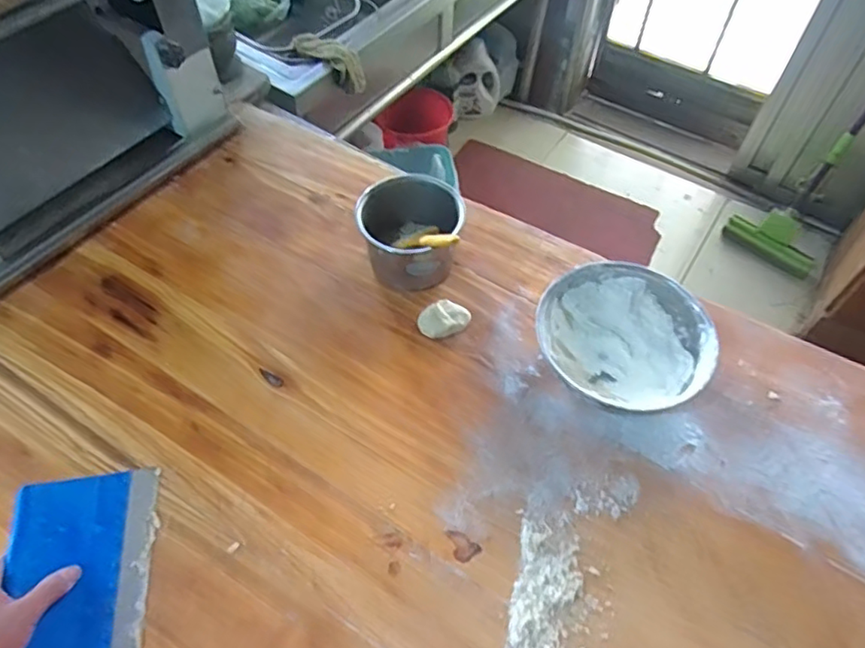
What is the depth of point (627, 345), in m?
0.69
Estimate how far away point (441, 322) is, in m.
0.75
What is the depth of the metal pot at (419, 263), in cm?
78.7
